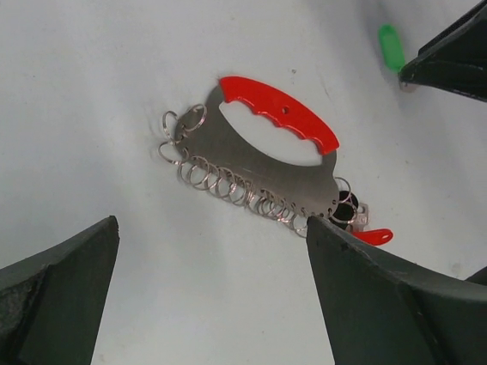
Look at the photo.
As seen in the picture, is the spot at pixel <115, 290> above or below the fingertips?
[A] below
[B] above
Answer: A
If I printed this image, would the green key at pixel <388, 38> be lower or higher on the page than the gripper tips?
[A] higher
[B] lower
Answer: A
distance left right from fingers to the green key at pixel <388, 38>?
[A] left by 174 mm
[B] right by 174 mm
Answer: B
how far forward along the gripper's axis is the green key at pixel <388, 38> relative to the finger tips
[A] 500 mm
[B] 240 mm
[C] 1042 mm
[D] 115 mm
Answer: B
